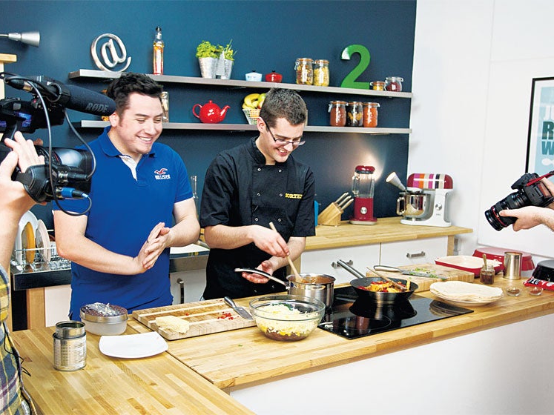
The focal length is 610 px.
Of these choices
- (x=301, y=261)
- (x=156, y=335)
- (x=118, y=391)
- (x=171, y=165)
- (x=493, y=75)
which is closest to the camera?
(x=118, y=391)

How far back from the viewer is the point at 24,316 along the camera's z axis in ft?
9.89

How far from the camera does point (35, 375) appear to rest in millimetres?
1543

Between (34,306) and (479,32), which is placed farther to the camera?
(479,32)

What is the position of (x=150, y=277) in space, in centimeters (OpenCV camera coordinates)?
(-49, 27, 237)

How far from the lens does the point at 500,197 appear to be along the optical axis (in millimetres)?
4313

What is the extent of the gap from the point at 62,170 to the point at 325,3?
3615mm

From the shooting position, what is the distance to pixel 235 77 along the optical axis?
4.06m

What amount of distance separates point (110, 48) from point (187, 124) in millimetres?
619

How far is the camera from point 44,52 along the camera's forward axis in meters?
3.42

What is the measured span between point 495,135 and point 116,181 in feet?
9.84

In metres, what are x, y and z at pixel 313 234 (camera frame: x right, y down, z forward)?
(0.17, 0.13, 2.80)

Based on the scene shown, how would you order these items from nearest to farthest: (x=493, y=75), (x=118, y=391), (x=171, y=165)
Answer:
(x=118, y=391)
(x=171, y=165)
(x=493, y=75)

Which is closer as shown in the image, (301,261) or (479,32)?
(301,261)

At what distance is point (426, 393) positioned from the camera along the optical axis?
6.93 ft

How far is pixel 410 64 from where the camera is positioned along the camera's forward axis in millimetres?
4870

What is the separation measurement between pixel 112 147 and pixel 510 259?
183 cm

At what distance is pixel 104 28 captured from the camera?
3.58m

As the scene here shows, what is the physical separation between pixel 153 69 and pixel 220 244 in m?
1.61

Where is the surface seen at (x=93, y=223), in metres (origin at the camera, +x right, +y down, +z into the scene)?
(-0.67, 0.06, 2.26)

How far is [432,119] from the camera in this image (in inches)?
188

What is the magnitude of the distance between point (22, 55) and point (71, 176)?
2499 mm

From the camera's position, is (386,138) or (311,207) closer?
(311,207)
